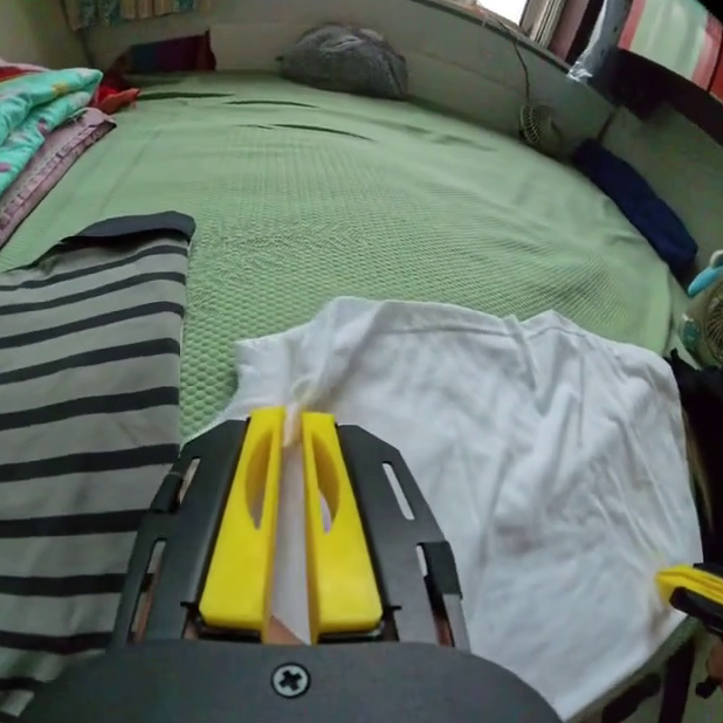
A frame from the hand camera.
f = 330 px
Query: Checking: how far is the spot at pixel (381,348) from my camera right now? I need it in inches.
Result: about 10.4 inches
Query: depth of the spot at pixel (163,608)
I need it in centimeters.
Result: about 4.6 centimeters
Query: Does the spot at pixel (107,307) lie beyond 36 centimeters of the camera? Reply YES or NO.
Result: NO
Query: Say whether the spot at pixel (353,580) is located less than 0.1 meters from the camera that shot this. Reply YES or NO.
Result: YES
